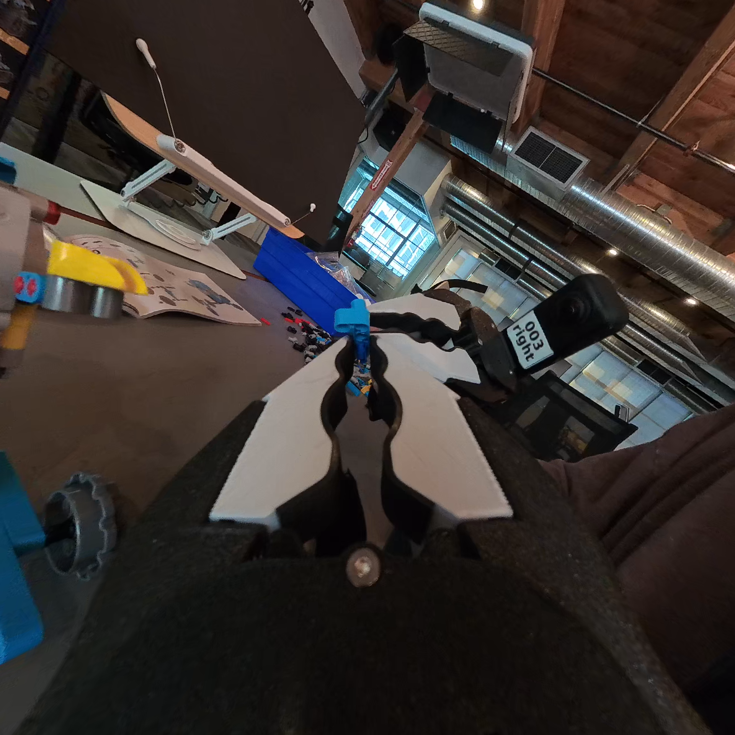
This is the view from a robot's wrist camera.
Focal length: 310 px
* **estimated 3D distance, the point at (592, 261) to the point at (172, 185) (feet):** 17.7
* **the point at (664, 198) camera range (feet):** 10.7
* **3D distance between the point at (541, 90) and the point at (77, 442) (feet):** 14.9
